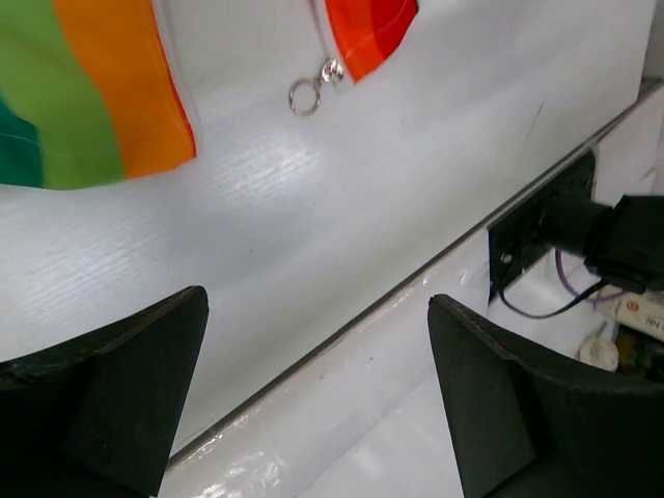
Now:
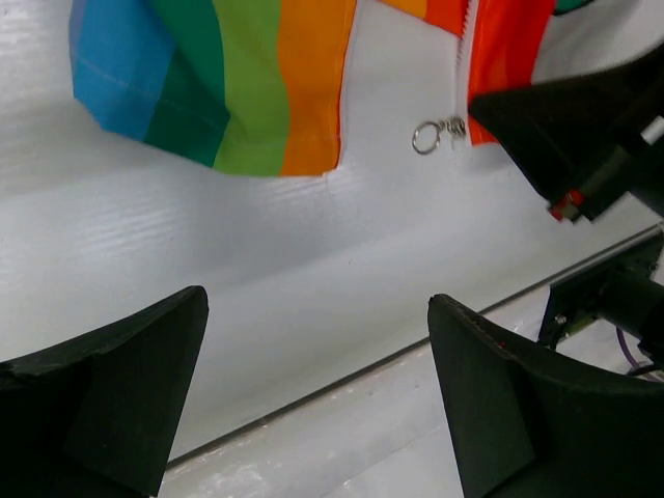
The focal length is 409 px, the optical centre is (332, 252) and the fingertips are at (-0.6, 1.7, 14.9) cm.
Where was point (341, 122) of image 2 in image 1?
[185, 106]
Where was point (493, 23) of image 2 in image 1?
out of view
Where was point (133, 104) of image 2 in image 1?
out of view
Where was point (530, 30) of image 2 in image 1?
out of view
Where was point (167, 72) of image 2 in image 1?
out of view
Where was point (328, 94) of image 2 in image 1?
[154, 80]
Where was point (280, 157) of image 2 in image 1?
[118, 159]
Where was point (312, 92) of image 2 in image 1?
[132, 83]
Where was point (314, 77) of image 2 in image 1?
[128, 65]
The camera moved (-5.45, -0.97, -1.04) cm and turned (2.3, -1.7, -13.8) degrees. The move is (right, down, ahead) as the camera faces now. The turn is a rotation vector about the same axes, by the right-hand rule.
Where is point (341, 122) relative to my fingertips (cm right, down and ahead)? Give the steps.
Same point in image 1: (185, 106)
Lens distortion: small
Corrected for the turn = (185, 106) rotated by (-2.3, 1.7, 13.8) degrees = (237, 97)
Shift in x = 237 - 341 = -104 px
Pixels from centre = 237 - 332 = -95 px
Depth = (focal length · move right - pixels from centre · move ahead) / shift = (409 · (-5.45) - (-95) · (-1.04)) / (-104) = (-2229.05 - 98.8) / (-104) = -2327.85 / (-104) = 22.4 cm
Right of the camera = (x - centre x) · depth / focal length = (341 - 332) · 22.4 / 409 = 0.5 cm
Down from the camera = (y - centre y) · depth / focal length = (122 - 252) · 22.4 / 409 = -7.1 cm
From the fingertips = (right, down, depth) - fingertips = (0.5, -7.1, 22.4) - (-0.6, 1.7, 14.9) = (1.1, -8.8, 7.5) cm
Between the fingers? no
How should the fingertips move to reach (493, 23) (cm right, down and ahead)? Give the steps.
Same point in image 1: out of view, so can't triangulate
Depth ≈ 22.8 cm
Right of the camera ≈ 9.1 cm
Down from the camera ≈ -13.0 cm
From the fingertips = (right, down, depth) - fingertips = (9.1, -13.0, 22.8) - (-0.6, 1.7, 14.9) = (9.7, -14.7, 7.9) cm
Between the fingers? no
